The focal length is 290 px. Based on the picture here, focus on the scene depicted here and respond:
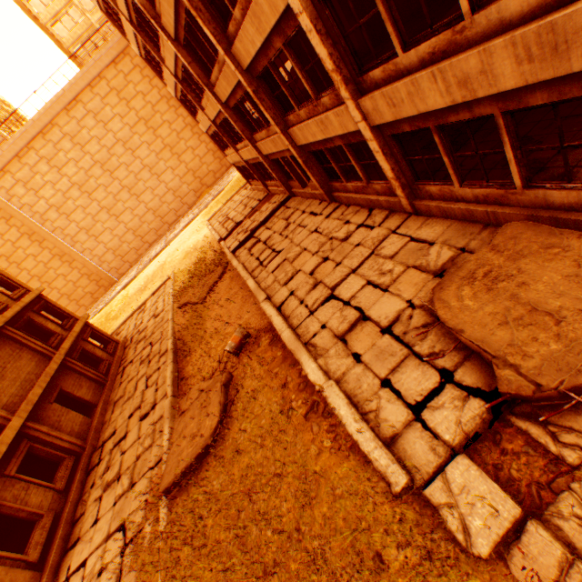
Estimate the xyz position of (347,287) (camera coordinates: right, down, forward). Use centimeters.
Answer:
(161, -9, 822)

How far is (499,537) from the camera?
340cm

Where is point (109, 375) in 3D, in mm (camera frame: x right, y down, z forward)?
(-11290, 5235, 18109)

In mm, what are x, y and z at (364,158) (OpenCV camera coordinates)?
(3229, -5836, 12836)

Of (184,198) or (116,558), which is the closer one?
(116,558)

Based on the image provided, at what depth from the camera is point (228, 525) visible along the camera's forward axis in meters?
5.62

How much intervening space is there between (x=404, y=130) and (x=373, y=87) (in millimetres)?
1132

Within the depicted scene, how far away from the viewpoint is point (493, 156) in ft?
24.0

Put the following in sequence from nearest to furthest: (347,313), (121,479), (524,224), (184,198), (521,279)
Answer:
(521,279), (524,224), (347,313), (121,479), (184,198)

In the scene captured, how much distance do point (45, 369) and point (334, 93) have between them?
17.8 metres

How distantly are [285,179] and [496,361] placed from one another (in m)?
14.9

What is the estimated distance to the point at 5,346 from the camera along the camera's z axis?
46.6ft

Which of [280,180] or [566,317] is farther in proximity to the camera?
[280,180]

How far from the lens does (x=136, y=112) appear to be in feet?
122

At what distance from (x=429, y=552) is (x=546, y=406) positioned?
2473 millimetres

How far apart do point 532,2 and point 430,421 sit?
5659 millimetres

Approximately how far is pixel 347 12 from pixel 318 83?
509 cm

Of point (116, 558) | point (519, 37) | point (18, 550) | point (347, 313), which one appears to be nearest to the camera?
point (519, 37)

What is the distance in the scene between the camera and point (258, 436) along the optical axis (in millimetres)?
6445

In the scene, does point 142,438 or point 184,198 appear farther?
point 184,198

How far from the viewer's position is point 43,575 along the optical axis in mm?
8930

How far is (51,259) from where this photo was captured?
3922 cm

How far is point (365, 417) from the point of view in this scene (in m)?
5.35
